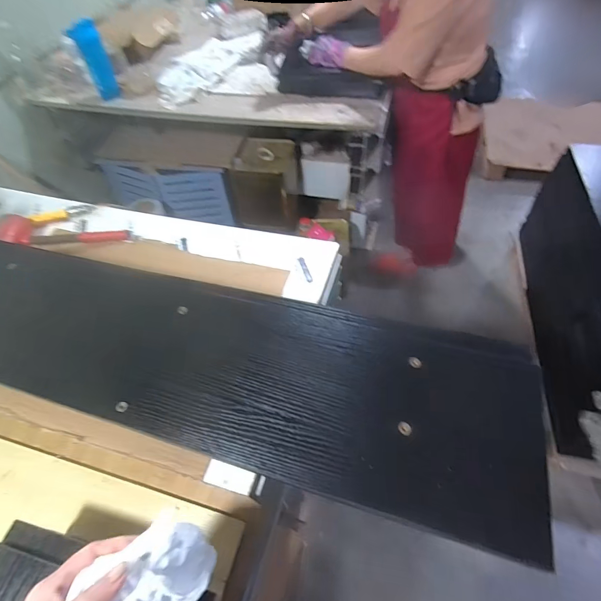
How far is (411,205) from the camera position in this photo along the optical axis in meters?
1.604

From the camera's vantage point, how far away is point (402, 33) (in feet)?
3.601

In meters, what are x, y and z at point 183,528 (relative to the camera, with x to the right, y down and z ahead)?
(-0.120, 0.233, 0.381)

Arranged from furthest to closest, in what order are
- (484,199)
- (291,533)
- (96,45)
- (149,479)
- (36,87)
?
1. (484,199)
2. (36,87)
3. (96,45)
4. (291,533)
5. (149,479)

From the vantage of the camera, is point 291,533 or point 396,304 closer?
point 291,533

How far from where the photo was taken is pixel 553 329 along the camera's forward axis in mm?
1364

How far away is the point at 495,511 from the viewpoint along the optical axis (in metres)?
0.367

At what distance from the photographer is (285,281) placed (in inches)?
31.31

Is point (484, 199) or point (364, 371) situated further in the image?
point (484, 199)

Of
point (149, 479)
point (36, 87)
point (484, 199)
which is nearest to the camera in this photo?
point (149, 479)

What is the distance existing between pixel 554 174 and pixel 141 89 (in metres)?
1.687

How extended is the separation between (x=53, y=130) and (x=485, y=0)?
62.89 inches

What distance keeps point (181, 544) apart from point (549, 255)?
1.673 m

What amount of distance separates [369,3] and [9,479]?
1524mm

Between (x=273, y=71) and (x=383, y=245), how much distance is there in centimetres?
130.4

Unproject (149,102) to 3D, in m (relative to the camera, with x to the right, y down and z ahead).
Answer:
(-0.543, -0.711, 1.336)

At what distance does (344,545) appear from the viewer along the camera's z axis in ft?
3.936

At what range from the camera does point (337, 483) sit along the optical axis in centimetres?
39.9

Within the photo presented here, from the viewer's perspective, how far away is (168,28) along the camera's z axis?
164.3cm

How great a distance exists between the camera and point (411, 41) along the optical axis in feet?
3.597

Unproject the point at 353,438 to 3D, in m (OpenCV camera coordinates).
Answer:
(0.060, 0.158, 0.426)

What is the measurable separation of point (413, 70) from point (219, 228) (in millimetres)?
800

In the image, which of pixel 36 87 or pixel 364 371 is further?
pixel 36 87
